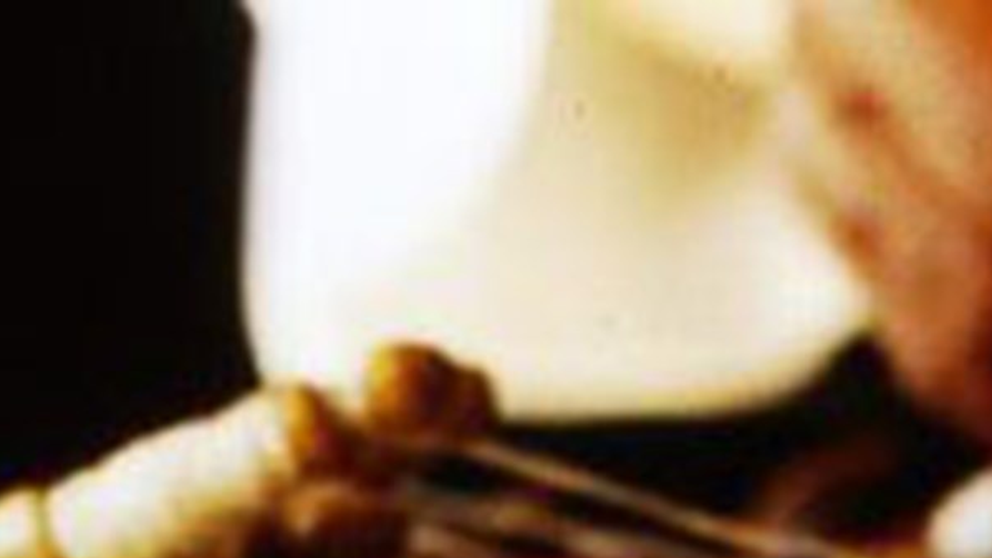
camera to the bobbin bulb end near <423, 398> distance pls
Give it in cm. The estimated depth of the bobbin bulb end near <423, 398> from the camera is 42.2 cm.
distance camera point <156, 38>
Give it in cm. The camera is separated from point <156, 38> by 62.9 cm.
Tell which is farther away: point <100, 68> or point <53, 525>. Between point <100, 68> and point <53, 525>, the more distant from the lens is point <100, 68>.
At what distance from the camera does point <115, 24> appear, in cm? Point <115, 24> has a depth from the camera of 62.6 cm.
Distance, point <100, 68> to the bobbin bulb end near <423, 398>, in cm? From point <100, 68> to the bobbin bulb end near <423, 398> it is 22.2 cm.
